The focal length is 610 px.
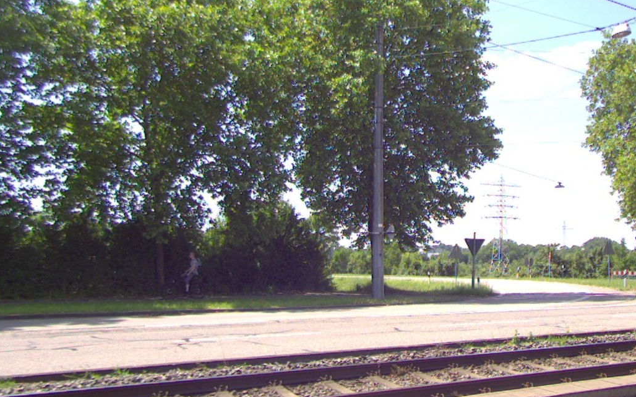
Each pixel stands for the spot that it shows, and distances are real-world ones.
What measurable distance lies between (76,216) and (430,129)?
51.3 feet

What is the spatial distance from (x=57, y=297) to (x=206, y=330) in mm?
11501

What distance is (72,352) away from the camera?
9344 millimetres

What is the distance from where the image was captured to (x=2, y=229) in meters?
25.2

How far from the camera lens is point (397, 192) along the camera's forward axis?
29.0 metres

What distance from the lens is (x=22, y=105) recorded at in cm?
2630

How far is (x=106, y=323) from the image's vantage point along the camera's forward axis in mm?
13957

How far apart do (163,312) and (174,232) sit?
1168 centimetres

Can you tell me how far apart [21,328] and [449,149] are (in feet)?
69.1

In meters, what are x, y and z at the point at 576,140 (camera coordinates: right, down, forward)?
(18.65, -4.06, 42.63)

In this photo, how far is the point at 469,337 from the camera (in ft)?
32.4

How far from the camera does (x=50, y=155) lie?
24.8 meters

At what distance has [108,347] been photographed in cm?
998

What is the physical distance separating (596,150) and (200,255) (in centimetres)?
2745

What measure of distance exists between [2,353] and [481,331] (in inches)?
320

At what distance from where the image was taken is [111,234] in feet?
92.0

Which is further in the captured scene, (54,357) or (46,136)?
(46,136)

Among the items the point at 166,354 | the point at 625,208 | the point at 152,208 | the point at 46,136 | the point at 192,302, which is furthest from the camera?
the point at 625,208

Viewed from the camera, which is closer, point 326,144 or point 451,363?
point 451,363

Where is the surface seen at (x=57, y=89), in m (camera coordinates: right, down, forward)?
(-10.26, -4.09, 25.99)

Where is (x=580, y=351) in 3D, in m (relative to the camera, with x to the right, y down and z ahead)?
(4.26, 2.38, 9.35)

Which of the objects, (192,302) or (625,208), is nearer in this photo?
(192,302)

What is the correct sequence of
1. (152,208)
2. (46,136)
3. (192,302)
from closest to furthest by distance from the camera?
(192,302) < (46,136) < (152,208)
